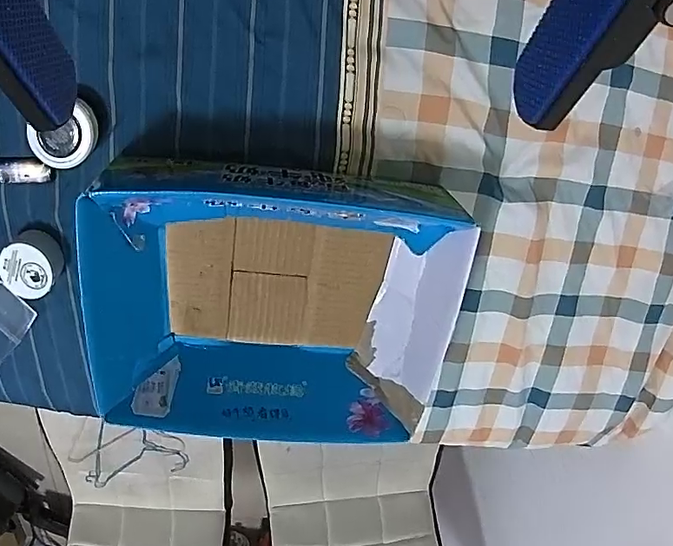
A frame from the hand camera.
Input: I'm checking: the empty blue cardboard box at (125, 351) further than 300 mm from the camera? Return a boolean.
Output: True
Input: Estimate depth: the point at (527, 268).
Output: 588 mm
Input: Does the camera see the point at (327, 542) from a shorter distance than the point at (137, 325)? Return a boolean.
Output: False
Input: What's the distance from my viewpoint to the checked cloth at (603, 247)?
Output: 588 mm
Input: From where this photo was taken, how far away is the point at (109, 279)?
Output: 453 mm
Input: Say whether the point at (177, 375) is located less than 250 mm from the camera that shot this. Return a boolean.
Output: False
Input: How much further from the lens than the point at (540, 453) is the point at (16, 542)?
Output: 596 mm
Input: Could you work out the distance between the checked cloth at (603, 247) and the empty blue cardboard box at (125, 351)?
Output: 553 mm
